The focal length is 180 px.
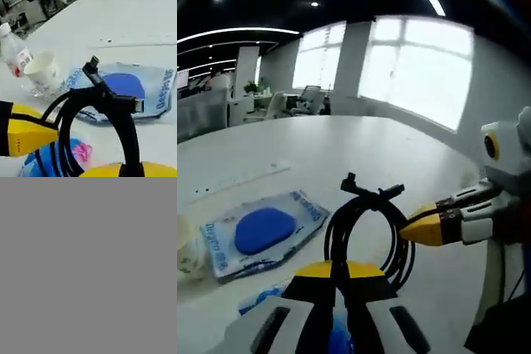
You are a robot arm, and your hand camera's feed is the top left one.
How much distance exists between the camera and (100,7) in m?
0.79

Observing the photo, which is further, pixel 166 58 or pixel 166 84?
pixel 166 58

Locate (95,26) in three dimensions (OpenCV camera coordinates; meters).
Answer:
(0.020, -0.217, 0.626)

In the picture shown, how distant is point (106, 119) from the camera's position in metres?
0.29

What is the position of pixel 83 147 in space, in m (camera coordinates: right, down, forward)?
(-0.010, 0.085, 0.258)

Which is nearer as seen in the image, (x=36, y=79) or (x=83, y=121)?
(x=83, y=121)

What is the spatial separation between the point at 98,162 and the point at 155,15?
1.601ft

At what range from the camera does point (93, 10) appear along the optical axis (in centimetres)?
79.9

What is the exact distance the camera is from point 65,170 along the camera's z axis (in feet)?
0.54

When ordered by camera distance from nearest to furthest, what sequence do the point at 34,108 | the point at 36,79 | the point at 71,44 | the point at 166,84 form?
the point at 166,84 → the point at 36,79 → the point at 34,108 → the point at 71,44

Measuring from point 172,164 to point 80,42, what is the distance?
1.497 ft

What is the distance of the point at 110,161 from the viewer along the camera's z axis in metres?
0.24

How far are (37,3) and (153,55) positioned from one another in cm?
422.5

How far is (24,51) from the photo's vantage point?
1.248ft

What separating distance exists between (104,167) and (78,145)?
0.16 meters

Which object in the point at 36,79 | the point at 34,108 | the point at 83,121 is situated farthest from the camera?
the point at 34,108

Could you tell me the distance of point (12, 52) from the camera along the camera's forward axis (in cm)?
36.5

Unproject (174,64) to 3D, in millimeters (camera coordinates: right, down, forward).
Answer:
(167, -46, 331)

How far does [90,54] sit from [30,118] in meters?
0.34

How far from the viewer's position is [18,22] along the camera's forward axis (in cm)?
429.1

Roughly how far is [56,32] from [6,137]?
2.188 feet

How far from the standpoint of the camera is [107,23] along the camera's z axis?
24.01 inches

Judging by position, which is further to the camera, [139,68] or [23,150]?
[139,68]
